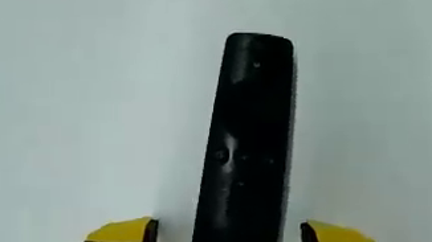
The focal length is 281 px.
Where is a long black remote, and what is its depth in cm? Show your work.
Position in the image: (243, 179)
Edges: (202, 177), (286, 189)
Apparent span = √((286 − 202)² + (189 − 177)²) = 85 px
Real span ≈ 3.9 cm
Distance = focal length × real span / apparent span = 281 × 3.9 / 85 = 12.9 cm
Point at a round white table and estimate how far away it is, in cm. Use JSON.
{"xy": [35, 73], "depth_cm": 15.6}
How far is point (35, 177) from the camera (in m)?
0.13
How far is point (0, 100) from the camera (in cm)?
14.8
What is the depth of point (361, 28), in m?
0.17
